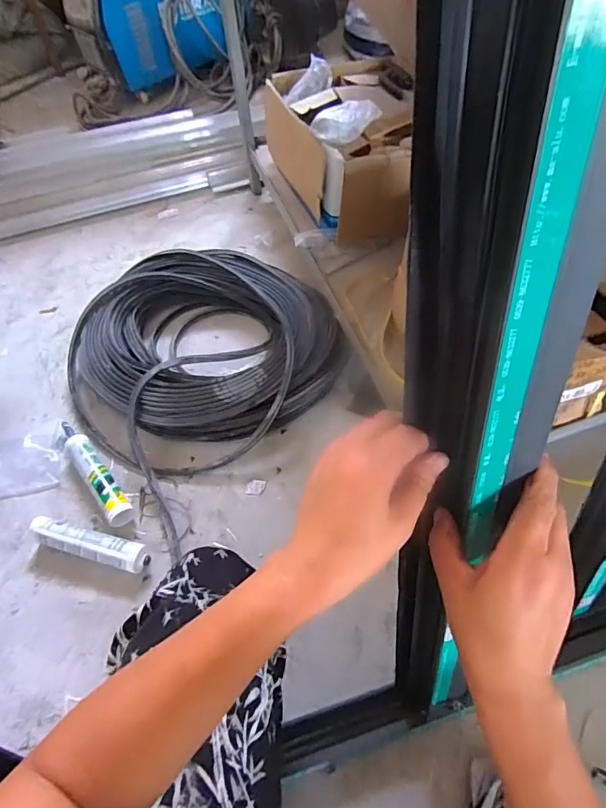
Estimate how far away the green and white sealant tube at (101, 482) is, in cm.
94.3
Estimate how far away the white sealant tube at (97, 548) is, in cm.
85.3
